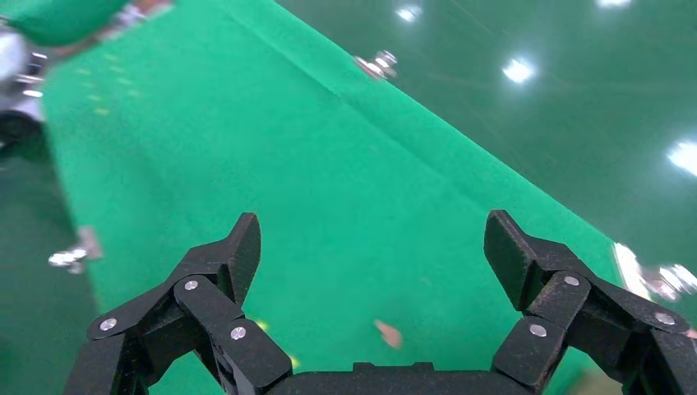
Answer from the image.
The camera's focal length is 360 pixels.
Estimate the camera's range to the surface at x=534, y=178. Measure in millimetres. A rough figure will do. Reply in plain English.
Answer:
The photo places the surface at x=534, y=178 at a depth of 459 mm.
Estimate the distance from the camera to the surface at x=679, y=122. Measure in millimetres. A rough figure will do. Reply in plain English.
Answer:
The photo places the surface at x=679, y=122 at a depth of 449 mm.
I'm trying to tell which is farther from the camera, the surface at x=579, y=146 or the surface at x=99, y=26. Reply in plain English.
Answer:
Between the surface at x=579, y=146 and the surface at x=99, y=26, the more distant from the lens is the surface at x=99, y=26.
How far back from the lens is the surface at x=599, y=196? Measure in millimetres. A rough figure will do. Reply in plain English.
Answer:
From the lens, the surface at x=599, y=196 is about 430 mm away.
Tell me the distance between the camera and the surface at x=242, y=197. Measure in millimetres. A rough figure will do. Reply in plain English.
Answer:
The camera is separated from the surface at x=242, y=197 by 547 mm.
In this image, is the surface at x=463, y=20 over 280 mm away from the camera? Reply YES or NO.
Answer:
YES
